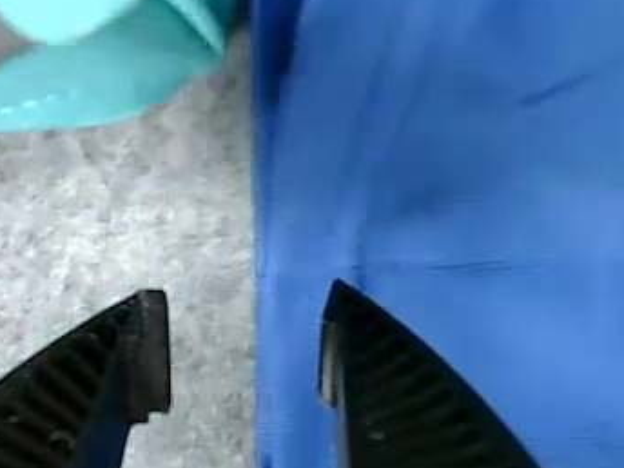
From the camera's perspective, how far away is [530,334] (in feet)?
0.558

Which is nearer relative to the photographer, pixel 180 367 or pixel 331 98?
pixel 331 98

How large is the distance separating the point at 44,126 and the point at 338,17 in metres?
0.050

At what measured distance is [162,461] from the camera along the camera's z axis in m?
0.185

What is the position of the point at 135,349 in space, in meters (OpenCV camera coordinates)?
(-0.026, 0.017, 0.119)

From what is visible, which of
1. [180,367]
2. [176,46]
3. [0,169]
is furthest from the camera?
[180,367]

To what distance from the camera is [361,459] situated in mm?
93

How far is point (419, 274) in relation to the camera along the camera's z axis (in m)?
0.160

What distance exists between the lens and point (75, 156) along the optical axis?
0.472 feet

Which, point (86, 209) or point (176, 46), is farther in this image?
point (86, 209)

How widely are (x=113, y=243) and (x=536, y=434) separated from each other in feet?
0.315

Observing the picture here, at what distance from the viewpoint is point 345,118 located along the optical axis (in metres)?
0.142

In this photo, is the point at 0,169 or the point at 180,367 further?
the point at 180,367

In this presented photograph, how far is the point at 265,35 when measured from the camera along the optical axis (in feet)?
0.431

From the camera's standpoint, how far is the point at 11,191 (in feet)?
0.477

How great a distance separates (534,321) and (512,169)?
0.109 ft

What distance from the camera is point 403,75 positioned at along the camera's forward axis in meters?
0.140

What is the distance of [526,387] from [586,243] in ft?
0.108

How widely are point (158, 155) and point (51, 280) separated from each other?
0.034 m

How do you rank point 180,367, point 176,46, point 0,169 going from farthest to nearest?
point 180,367 > point 0,169 > point 176,46

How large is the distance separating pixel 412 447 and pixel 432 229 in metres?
0.067

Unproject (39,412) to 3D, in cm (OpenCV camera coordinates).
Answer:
(-3.3, 2.2, 9.9)

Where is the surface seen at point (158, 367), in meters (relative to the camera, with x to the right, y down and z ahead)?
(-0.023, 0.020, 0.123)
